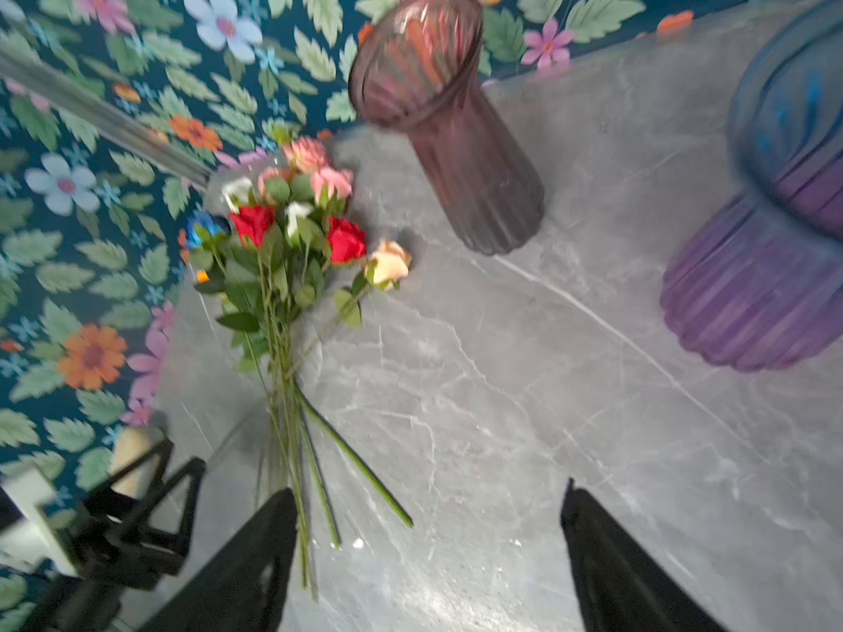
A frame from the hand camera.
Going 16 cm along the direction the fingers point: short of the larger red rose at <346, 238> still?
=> Yes
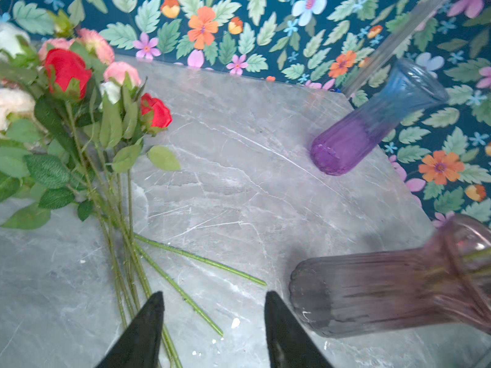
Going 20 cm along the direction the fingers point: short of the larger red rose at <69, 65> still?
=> Yes
